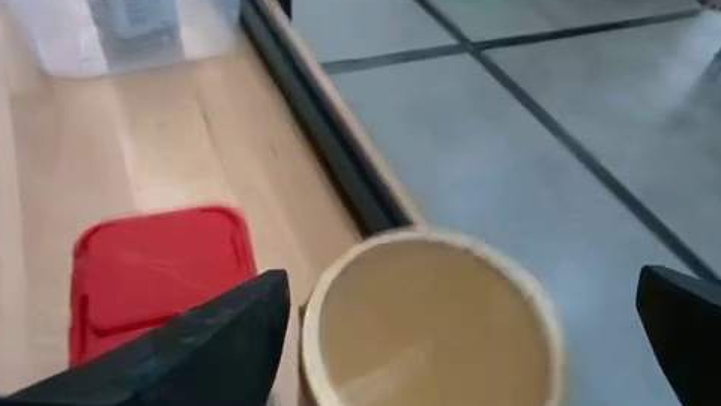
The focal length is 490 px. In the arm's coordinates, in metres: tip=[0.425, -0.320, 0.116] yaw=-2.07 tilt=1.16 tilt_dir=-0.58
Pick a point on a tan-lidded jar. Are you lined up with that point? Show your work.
Tan-lidded jar: at (434, 364)
Where the gripper would land if it went straight down: (455, 310)
Error right in the picture ~ -0.004 m
Error up in the picture ~ -0.011 m
Picture right, in the arm's axes = (cos(yaw), sin(yaw)) = (cos(-2.07), sin(-2.07)) = (-0.479, -0.878)
Picture up, in the arm's axes = (-sin(yaw), cos(yaw)) = (0.878, -0.479)
Move = error right * picture right + error up * picture up = -0.004 * (-0.479, -0.878) + (-0.011) * (0.878, -0.479) = (-0.008, 0.009) m
Goal = tip + move = (0.425, -0.320) + (-0.008, 0.009) = (0.417, -0.311) m
Length of the move = sqrt((-0.008)**2 + 0.009**2) = 0.012 m
Lined up (within 0.02 m)? 0.012 < 0.02, so yes
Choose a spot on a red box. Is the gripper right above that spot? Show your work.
Red box: at (158, 260)
Where the gripper would land if it went straight down: (455, 310)
Error right in the picture ~ -0.077 m
Error up in the picture ~ 0.023 m
Picture right, in the arm's axes = (cos(yaw), sin(yaw)) = (cos(-2.07), sin(-2.07)) = (-0.479, -0.878)
Picture up, in the arm's axes = (-sin(yaw), cos(yaw)) = (0.878, -0.479)
Move = error right * picture right + error up * picture up = -0.077 * (-0.479, -0.878) + 0.023 * (0.878, -0.479) = (0.057, 0.057) m
Goal = tip + move = (0.425, -0.320) + (0.057, 0.057) = (0.482, -0.263) m
Length of the move = sqrt(0.057**2 + 0.057**2) = 0.081 m
Lined up (within 0.02 m)? 0.081 >= 0.02, so no
